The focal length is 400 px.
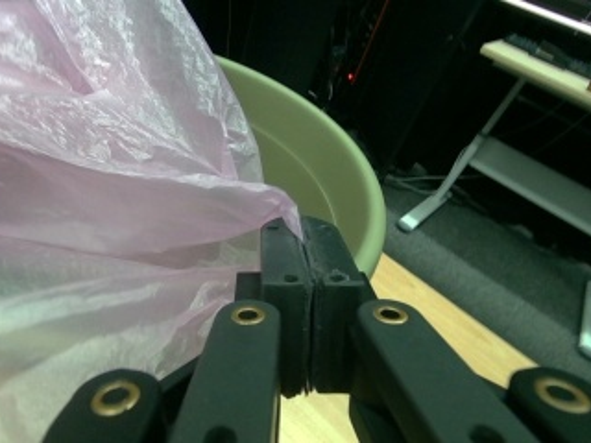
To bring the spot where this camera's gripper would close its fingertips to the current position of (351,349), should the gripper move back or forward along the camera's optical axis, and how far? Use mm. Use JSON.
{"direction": "back", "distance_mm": 38}

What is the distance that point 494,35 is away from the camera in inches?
59.84

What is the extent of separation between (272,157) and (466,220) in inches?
73.20

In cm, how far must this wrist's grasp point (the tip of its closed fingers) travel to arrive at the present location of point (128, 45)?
10.4

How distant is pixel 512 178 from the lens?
1.762m

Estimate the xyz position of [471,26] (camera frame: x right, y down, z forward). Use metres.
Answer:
(0.589, -0.655, 1.393)

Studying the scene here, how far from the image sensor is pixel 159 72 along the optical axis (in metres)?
0.150

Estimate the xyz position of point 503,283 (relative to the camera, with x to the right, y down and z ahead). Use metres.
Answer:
(0.823, 0.247, 1.664)

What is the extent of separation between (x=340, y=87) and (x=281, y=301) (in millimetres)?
2027

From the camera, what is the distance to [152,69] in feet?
0.490

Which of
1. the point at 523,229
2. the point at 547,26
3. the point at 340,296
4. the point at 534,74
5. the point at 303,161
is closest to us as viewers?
the point at 340,296

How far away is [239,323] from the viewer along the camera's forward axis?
0.218 ft

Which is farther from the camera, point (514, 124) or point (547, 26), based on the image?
point (514, 124)

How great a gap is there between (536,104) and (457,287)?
80.3 centimetres

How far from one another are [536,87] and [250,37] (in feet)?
3.635

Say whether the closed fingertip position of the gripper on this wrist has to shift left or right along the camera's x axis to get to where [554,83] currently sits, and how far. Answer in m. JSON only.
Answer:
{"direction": "right", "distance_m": 0.753}

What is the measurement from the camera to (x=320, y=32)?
4.831 ft

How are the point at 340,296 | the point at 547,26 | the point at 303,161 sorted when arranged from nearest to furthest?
the point at 340,296
the point at 303,161
the point at 547,26

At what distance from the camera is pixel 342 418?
316mm

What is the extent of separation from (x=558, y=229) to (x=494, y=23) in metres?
0.989

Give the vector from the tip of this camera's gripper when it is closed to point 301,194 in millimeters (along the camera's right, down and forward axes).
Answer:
(4, -23, 131)

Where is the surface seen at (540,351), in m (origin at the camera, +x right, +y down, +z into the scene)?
(0.837, 0.448, 1.443)

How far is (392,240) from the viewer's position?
164.0 cm

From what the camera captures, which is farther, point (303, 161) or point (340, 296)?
point (303, 161)

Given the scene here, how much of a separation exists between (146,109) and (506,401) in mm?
138

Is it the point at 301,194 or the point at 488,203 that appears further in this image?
the point at 488,203

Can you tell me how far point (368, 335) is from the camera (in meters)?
0.066
